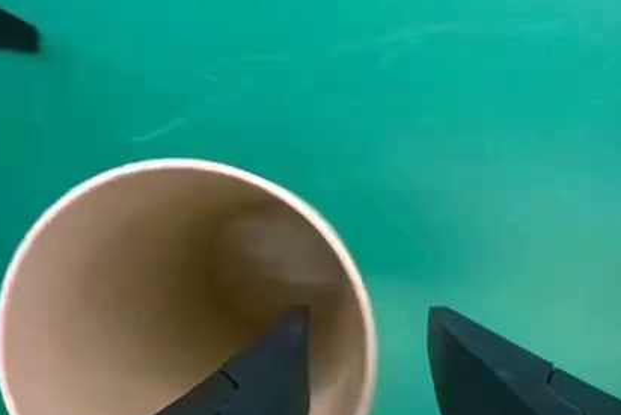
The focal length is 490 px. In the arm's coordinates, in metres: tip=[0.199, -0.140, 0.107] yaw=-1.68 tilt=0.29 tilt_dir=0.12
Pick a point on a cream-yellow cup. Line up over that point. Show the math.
Cream-yellow cup: pixel (180, 313)
Going straight down, the gripper lands at: (377, 265)
Offset right in the picture ~ -0.070 m
Offset up in the picture ~ -0.011 m
Picture right, in the arm's axes = (cos(yaw), sin(yaw)) = (cos(-1.68), sin(-1.68)) = (-0.109, -0.994)
Picture up, in the arm's axes = (-sin(yaw), cos(yaw)) = (0.994, -0.109)
Move = offset right * picture right + offset up * picture up = -0.070 * (-0.109, -0.994) + (-0.011) * (0.994, -0.109) = (-0.003, 0.071) m
Target = tip + move = (0.199, -0.140) + (-0.003, 0.071) = (0.196, -0.069) m
Distance to move = sqrt((-0.003)**2 + 0.071**2) = 0.071 m
Lined up to begin with (within 0.02 m)? 0.071 >= 0.02, so no
